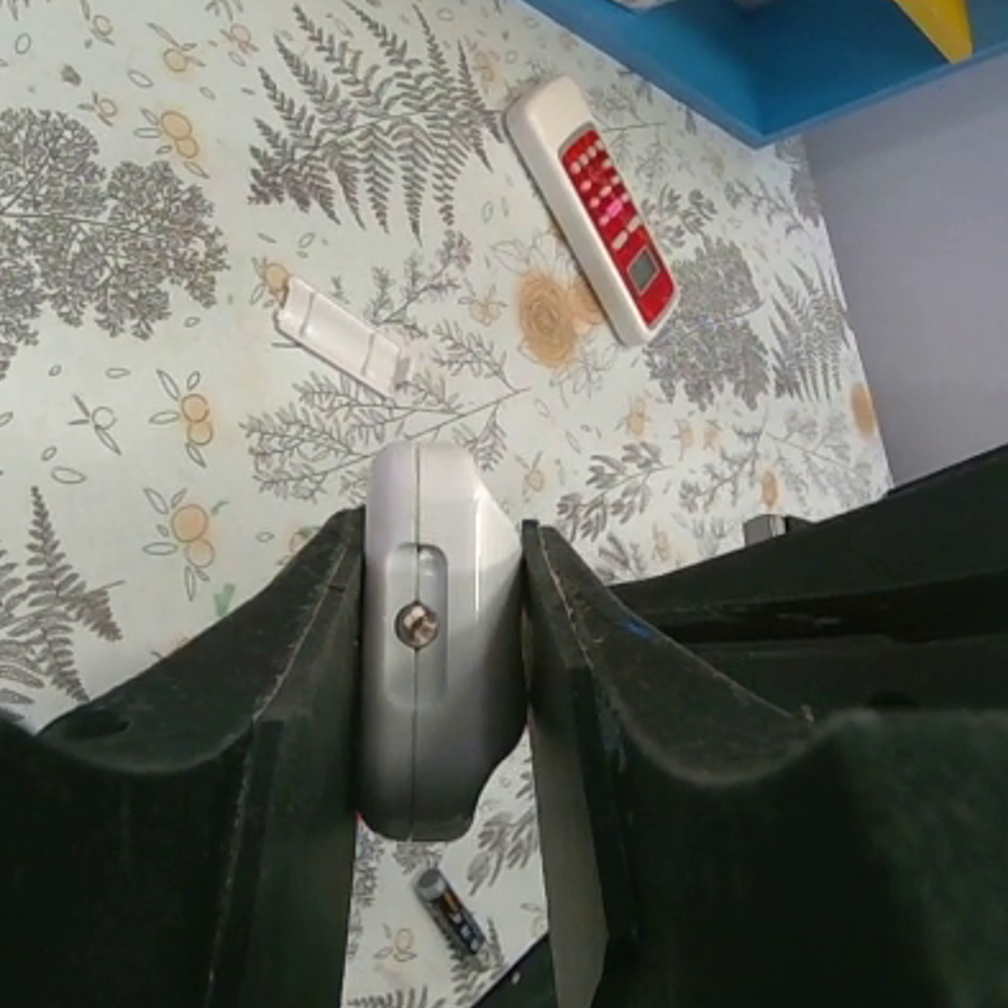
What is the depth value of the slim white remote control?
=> 18.5 in
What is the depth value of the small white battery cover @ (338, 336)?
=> 14.4 in
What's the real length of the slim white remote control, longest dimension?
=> 5.2 in
